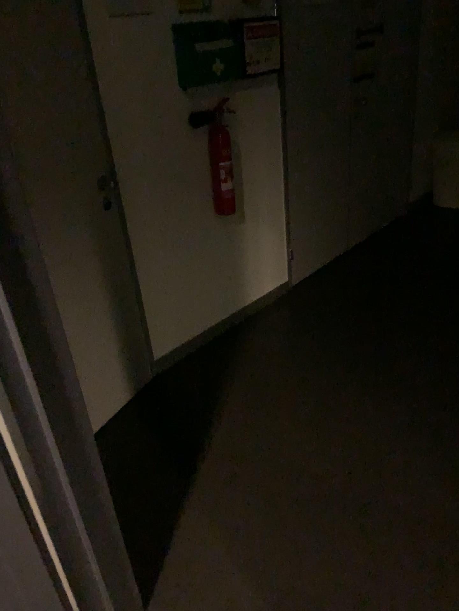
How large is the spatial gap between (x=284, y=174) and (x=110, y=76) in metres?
1.26

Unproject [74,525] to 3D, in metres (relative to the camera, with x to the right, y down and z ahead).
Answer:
(-0.35, 0.52, 1.16)

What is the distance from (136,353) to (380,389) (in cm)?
113

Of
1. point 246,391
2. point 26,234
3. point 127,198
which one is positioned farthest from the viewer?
point 246,391

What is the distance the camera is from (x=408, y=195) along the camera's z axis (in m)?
4.39

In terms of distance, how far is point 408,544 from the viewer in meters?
1.63

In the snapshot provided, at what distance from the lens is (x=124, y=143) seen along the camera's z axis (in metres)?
2.09

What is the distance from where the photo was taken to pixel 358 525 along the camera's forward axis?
171cm

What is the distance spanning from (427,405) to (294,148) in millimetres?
1600

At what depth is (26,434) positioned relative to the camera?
1.02 metres

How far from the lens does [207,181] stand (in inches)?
99.5

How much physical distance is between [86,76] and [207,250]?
105 cm

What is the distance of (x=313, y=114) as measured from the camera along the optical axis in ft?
9.84

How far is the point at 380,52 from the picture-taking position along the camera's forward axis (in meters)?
3.38

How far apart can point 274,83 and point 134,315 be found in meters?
1.40

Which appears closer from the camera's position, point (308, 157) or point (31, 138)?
point (31, 138)

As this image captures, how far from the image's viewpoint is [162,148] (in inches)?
88.6

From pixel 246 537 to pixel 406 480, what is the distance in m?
0.62

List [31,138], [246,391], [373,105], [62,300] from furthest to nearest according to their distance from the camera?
[373,105]
[246,391]
[62,300]
[31,138]

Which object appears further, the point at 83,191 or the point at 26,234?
the point at 83,191

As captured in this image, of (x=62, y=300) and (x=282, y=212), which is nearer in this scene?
(x=62, y=300)

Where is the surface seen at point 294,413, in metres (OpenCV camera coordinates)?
(0.29, 0.50, 2.24)

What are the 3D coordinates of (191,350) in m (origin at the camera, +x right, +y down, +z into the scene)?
(-0.20, 0.28, 2.72)
